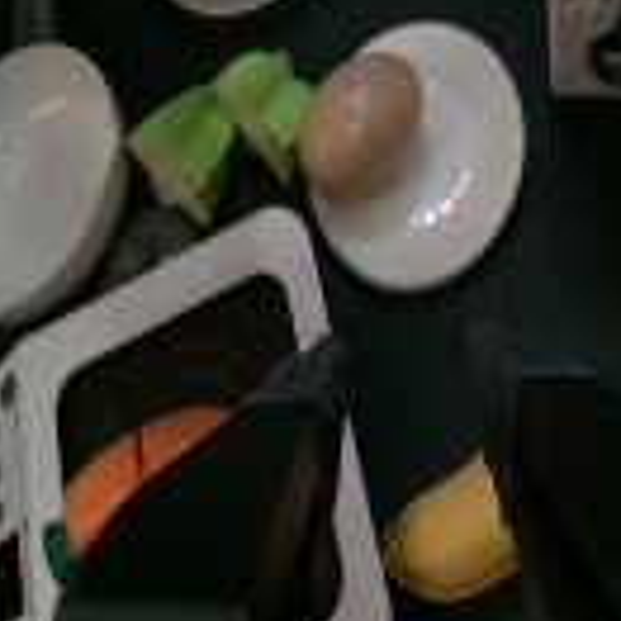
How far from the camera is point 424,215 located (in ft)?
1.068

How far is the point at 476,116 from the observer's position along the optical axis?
329 millimetres

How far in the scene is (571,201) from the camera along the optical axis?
315 millimetres

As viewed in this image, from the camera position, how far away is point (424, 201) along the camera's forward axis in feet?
1.074

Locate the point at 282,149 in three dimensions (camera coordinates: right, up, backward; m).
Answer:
(-0.012, 0.055, -0.341)

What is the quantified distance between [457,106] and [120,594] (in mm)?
287

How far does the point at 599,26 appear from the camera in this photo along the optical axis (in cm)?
25.5

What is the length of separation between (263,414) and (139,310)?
0.777ft

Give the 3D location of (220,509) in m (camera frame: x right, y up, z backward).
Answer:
(-0.010, -0.017, -0.088)

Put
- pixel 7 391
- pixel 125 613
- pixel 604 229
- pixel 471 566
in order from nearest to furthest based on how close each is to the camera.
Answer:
pixel 125 613 → pixel 471 566 → pixel 604 229 → pixel 7 391

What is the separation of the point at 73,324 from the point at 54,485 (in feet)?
0.177

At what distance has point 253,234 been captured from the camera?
0.327 m

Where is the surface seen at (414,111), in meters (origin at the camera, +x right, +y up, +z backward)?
(0.046, 0.065, -0.319)

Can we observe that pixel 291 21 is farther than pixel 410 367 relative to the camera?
Yes

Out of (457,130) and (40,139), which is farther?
(40,139)

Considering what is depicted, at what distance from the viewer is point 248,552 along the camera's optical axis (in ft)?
0.263

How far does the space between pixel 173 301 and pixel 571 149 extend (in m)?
0.183

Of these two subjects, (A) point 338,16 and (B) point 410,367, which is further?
(A) point 338,16

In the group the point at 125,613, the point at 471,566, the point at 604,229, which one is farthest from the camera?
the point at 604,229

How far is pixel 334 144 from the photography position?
31.6 centimetres

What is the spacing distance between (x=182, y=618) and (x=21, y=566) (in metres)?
0.286

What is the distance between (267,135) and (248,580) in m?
0.277

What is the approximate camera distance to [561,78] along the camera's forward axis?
0.303m
